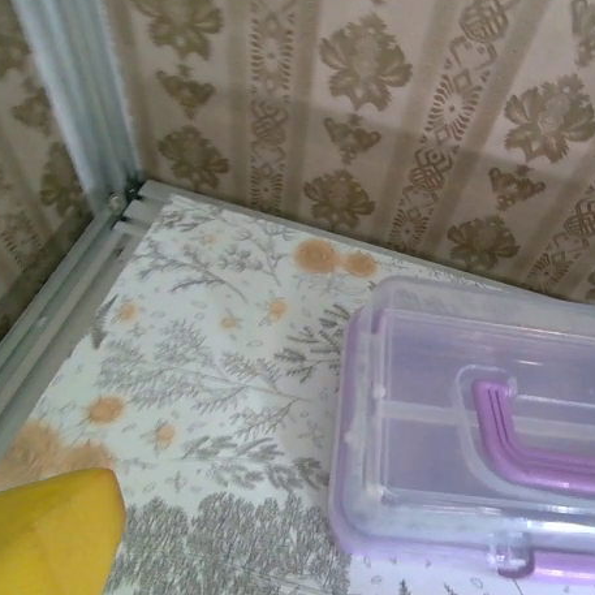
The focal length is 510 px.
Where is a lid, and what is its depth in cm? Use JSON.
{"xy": [500, 413], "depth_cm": 27.3}
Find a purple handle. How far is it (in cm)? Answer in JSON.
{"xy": [524, 465], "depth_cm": 25.6}
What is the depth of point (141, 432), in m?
0.349
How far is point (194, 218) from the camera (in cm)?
46.2
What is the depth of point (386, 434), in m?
0.275
